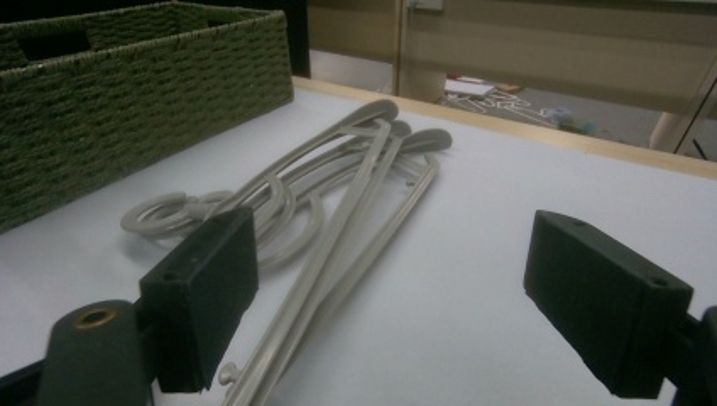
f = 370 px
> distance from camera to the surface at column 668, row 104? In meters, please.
1.316
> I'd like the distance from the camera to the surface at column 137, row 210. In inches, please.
12.0
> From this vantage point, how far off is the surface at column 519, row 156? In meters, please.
0.400
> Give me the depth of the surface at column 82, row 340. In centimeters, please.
5.5
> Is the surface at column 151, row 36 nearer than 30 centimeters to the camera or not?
No.
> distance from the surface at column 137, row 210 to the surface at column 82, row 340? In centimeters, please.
28.8
